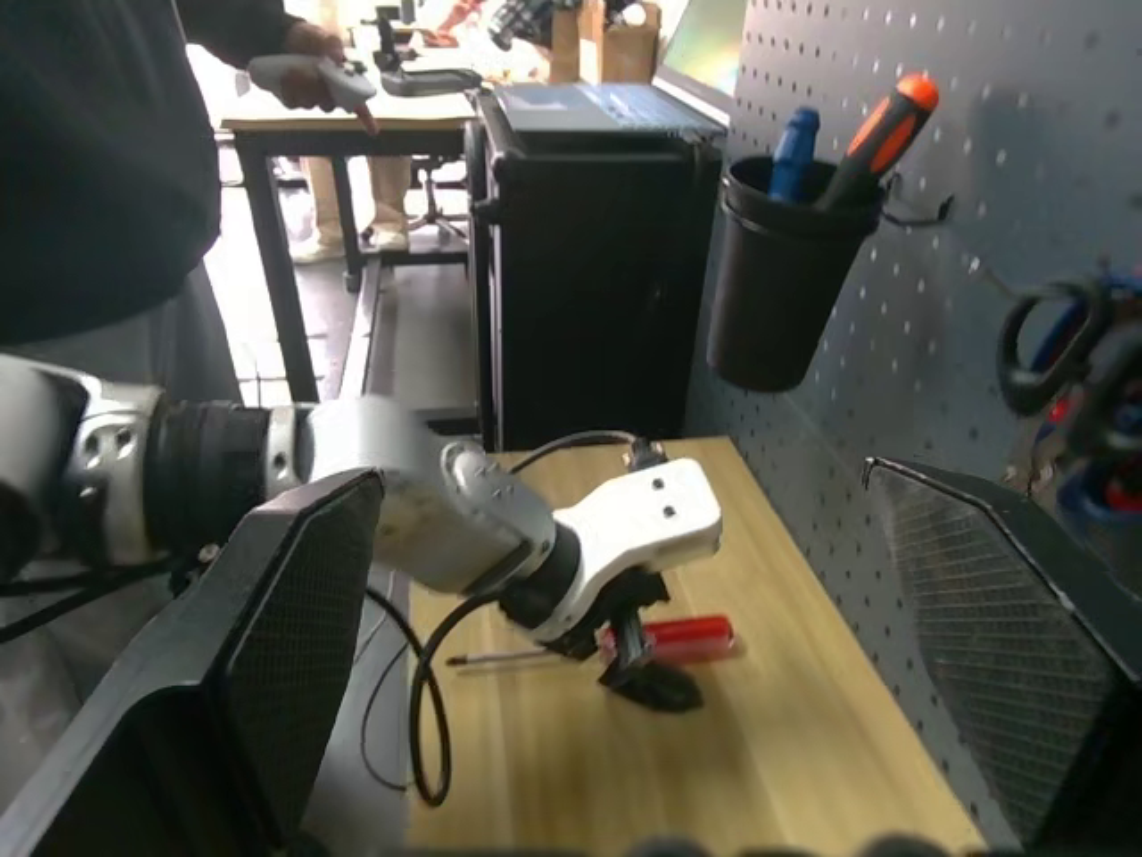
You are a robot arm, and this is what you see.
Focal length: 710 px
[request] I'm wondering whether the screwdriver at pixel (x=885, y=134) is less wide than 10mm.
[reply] No.
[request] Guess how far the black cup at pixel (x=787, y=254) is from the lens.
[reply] Around 36.9cm.
